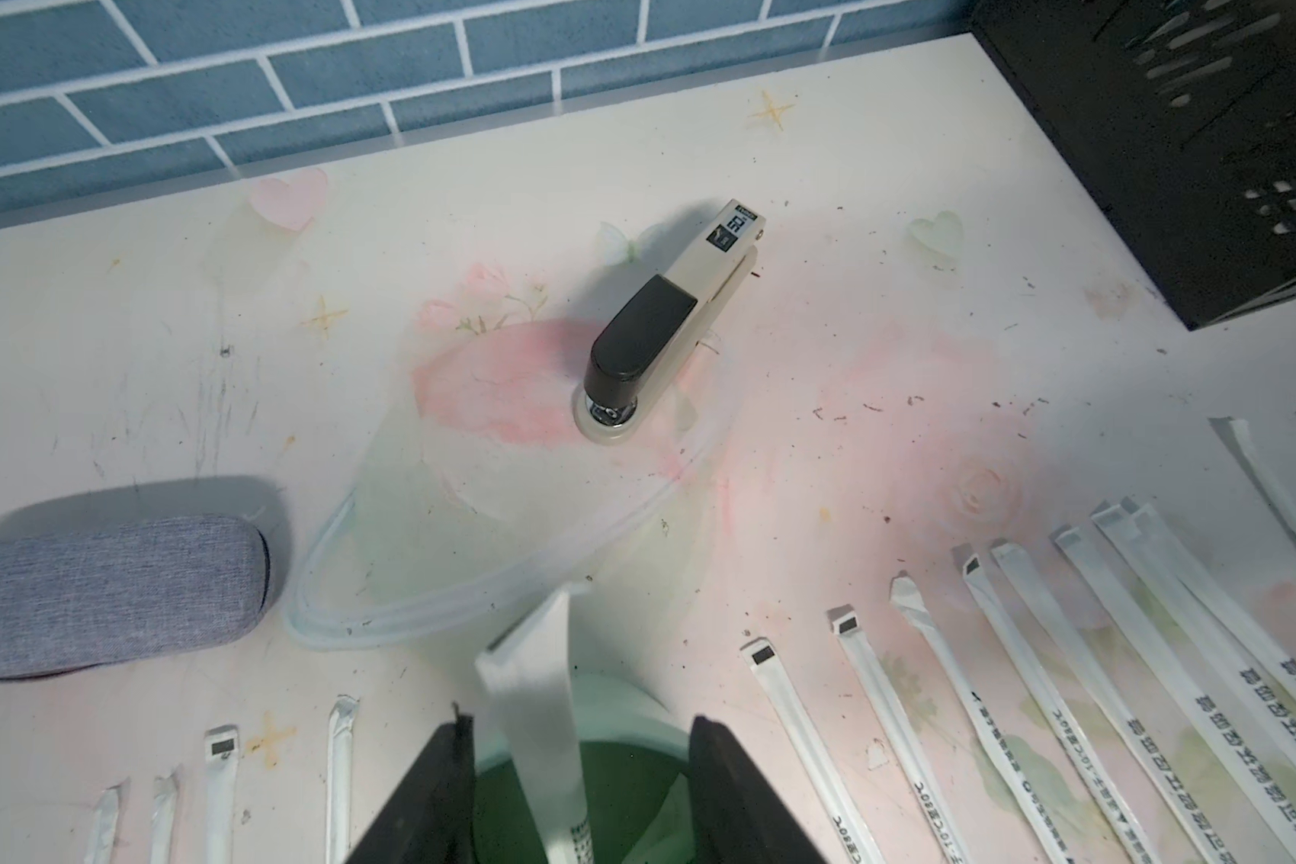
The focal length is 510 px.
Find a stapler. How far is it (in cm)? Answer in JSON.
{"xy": [659, 325], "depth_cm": 24.2}
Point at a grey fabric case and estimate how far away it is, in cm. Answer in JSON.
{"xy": [65, 602], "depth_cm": 22.5}
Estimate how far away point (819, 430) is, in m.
0.284
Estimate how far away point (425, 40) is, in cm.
32.7
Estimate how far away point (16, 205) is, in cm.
36.0
